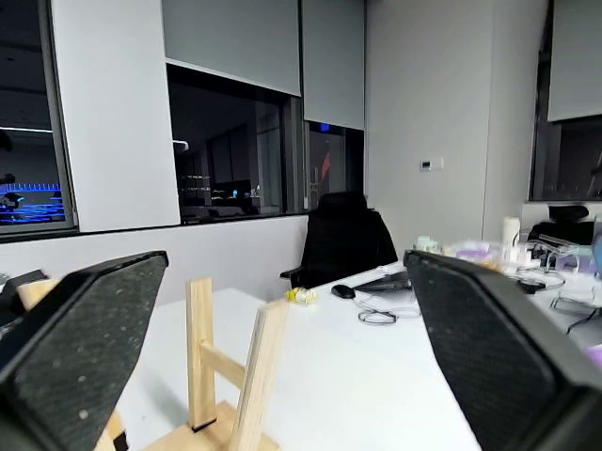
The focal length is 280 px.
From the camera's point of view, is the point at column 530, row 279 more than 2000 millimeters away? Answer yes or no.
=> No.
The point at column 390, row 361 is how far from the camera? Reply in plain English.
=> About 588 millimeters.
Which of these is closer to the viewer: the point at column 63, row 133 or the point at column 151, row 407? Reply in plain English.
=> The point at column 151, row 407 is closer.
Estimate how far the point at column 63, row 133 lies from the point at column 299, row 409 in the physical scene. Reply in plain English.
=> It's about 1467 millimeters.
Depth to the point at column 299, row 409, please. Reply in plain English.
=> Around 465 millimeters.
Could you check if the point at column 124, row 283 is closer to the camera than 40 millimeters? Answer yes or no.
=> No.
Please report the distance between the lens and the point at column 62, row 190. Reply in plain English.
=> About 1293 millimeters.
